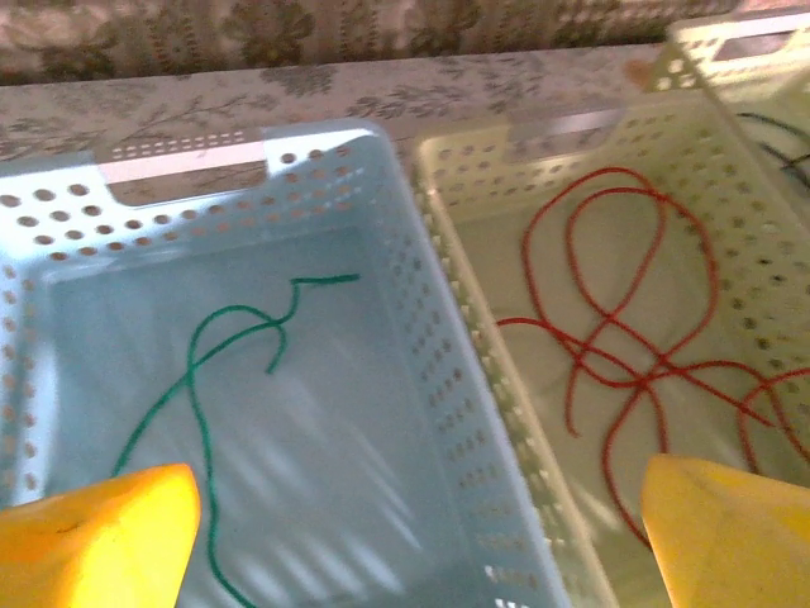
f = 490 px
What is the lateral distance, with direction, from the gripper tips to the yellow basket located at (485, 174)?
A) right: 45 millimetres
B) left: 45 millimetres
A) right: 45 millimetres
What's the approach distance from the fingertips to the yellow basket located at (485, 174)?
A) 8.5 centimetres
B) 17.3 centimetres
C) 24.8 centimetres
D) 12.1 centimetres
C) 24.8 centimetres
